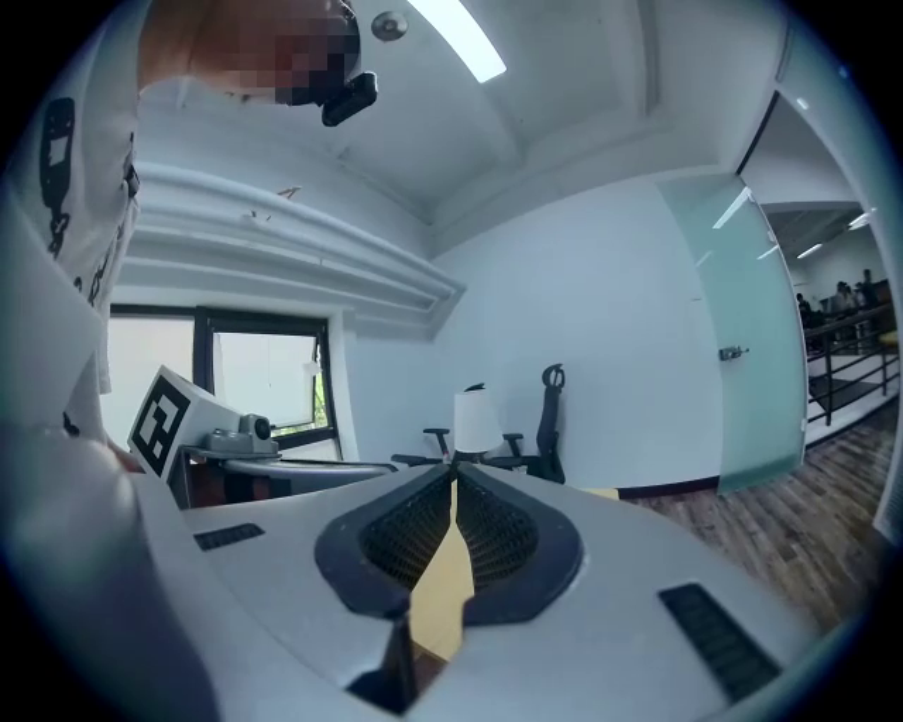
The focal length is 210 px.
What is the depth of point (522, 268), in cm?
164.3
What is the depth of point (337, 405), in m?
1.449
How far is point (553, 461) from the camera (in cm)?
119.5
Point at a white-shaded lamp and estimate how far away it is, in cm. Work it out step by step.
Pixel: (477, 418)
Edges: (478, 389), (478, 453)
Size in the image = 453 − 389 = 64 px
Actual size ≈ 18.6 cm
Distance from the camera = focal length × actual size ÷ size in the image = 210 × 18.6 ÷ 64 = 61.0 cm
